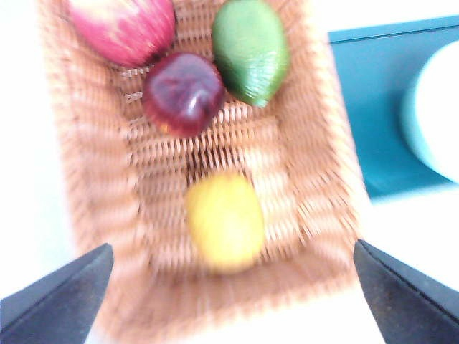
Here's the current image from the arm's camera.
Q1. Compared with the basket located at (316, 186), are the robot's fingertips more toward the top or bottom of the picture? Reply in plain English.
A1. The robot's fingertips are nearer the bottom of the picture than the basket located at (316, 186).

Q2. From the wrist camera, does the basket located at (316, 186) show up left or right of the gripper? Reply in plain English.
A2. To center on the basket located at (316, 186), the arm must translate right.

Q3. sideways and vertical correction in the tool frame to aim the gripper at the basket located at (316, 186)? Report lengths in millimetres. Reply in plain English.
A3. In the end effector's frame, pointing the fingers straight at the basket located at (316, 186) calls for a shift of 62 millimetres right and 27 millimetres down.

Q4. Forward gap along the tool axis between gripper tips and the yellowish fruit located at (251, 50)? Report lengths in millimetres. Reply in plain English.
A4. The approach depth from the fingertips to the yellowish fruit located at (251, 50) is about 138 millimetres.

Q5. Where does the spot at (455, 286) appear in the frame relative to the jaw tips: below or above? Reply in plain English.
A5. The spot at (455, 286) appears below the jaw tips in the frame.

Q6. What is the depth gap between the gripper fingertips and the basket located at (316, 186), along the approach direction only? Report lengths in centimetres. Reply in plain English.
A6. Along the gripper's pointing direction, the basket located at (316, 186) lies ahead of the fingertips by 12.6 centimetres.

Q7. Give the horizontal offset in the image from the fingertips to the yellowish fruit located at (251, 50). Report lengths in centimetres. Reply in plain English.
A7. The sideways correction needed to align the end effector with the yellowish fruit located at (251, 50) is 1.0 centimetres right.

